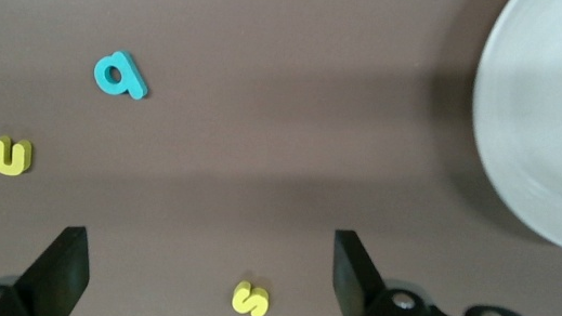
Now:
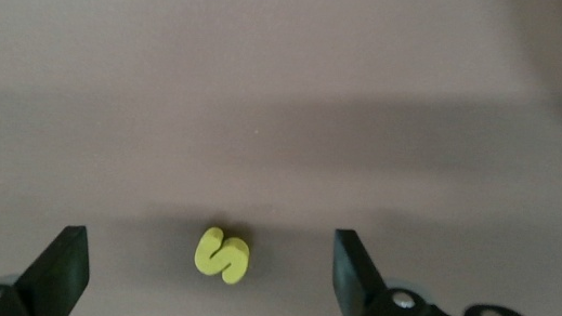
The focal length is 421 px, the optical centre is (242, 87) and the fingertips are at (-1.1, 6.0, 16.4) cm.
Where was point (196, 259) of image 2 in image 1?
[233, 303]
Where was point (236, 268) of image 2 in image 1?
[260, 308]
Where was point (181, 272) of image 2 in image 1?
[222, 313]
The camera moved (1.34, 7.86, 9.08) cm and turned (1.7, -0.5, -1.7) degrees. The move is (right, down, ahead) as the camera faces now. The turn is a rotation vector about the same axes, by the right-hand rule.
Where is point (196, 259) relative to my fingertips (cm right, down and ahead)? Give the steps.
Same point in image 1: (233, 303)
Lens distortion: small
Corrected for the turn = (233, 303) rotated by (-1.7, 0.5, 1.7) degrees = (230, 319)
Disparity in y = 319 - 259 = 60 px
Pixels from centre = 319 - 87 = 232 px
Depth = (focal length * move down - pixels from centre * move ahead) / disparity = (421 * 7.86 - 232 * 9.08) / 60 = (3309.06 - 2106.56) / 60 = 1202.5 / 60 = 20.0 cm
Right of the camera = (x - centre x) * depth / focal length = (196 - 242) * 20.0 / 421 = -2.2 cm
Down from the camera = (y - centre y) * depth / focal length = (259 - 87) * 20.0 / 421 = 8.2 cm
From the fingertips = (right, down, depth) - fingertips = (-2.2, 8.2, 20.0) - (-1.1, 6.0, 16.4) = (-1.1, 2.2, 3.6) cm
Between the fingers? no
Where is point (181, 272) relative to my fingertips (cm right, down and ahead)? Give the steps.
Same point in image 1: (222, 313)
Lens distortion: small
Corrected for the turn = (222, 313) rotated by (-1.7, 0.5, 1.7) degrees = (218, 329)
Disparity in y = 329 - 272 = 57 px
Pixels from centre = 329 - 87 = 242 px
Depth = (focal length * move down - pixels from centre * move ahead) / disparity = (421 * 7.86 - 242 * 9.08) / 57 = (3309.06 - 2197.36) / 57 = 1111.7 / 57 = 19.5 cm
Right of the camera = (x - centre x) * depth / focal length = (181 - 242) * 19.5 / 421 = -2.8 cm
Down from the camera = (y - centre y) * depth / focal length = (272 - 87) * 19.5 / 421 = 8.6 cm
From the fingertips = (right, down, depth) - fingertips = (-2.8, 8.6, 19.5) - (-1.1, 6.0, 16.4) = (-1.7, 2.6, 3.1) cm
Between the fingers? no
